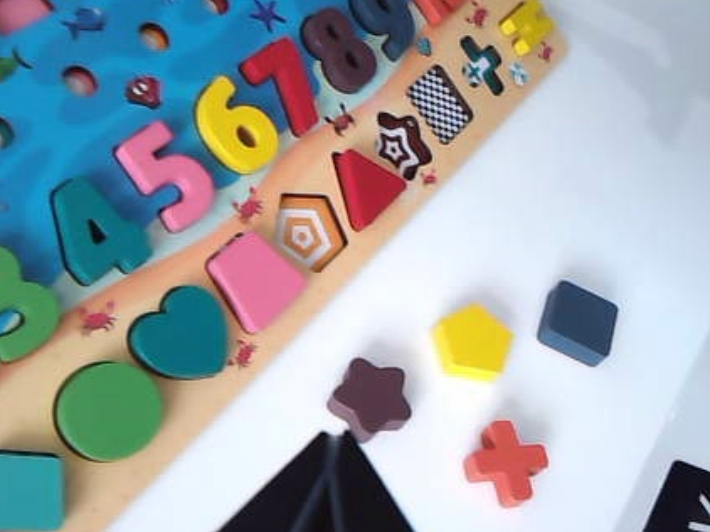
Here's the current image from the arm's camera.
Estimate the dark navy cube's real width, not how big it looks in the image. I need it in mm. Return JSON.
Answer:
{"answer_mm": 35}
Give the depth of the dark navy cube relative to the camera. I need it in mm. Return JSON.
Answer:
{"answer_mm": 364}
